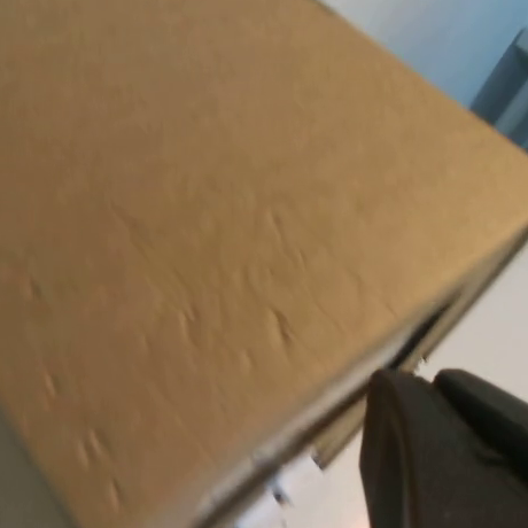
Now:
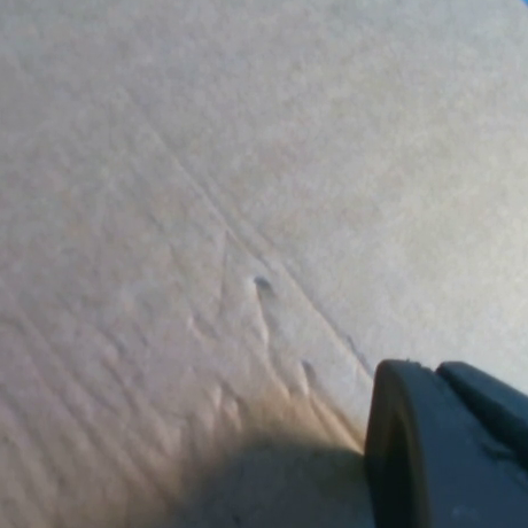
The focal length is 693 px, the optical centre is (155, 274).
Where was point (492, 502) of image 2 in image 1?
on the gripper
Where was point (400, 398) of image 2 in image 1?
on the gripper
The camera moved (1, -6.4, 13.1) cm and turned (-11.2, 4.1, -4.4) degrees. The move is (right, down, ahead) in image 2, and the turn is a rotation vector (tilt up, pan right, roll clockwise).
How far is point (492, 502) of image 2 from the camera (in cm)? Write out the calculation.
Same point in image 1: it moves with the camera, so can't triangulate
Depth by eye ≈ 7.0 cm
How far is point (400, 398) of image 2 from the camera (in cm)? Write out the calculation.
Same point in image 1: it moves with the camera, so can't triangulate
Depth by eye ≈ 9.9 cm
